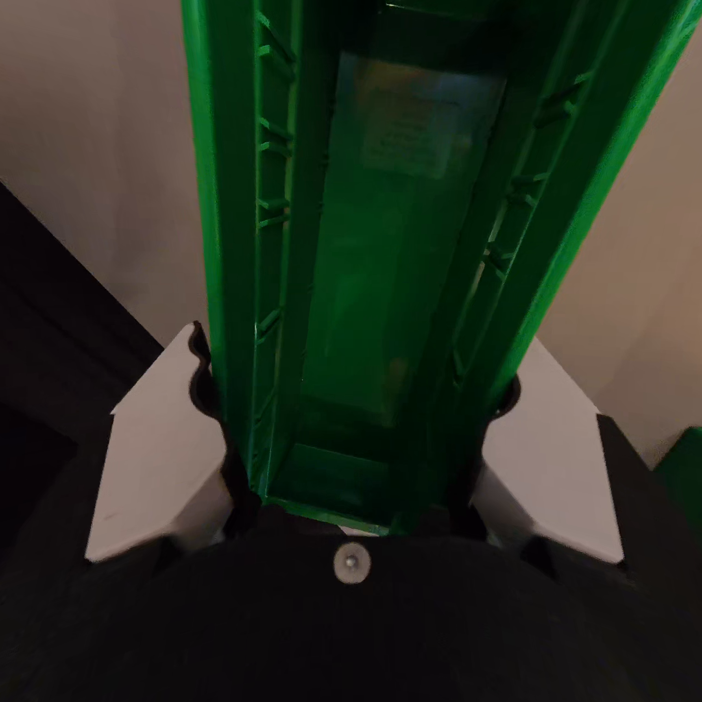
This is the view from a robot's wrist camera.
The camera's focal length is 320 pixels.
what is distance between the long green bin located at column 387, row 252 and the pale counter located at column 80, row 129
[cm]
18.6
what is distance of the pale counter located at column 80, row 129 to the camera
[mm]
178
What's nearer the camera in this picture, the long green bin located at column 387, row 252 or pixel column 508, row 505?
pixel column 508, row 505
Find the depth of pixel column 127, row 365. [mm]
270
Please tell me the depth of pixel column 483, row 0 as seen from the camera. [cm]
11.2
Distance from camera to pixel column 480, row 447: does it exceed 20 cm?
no
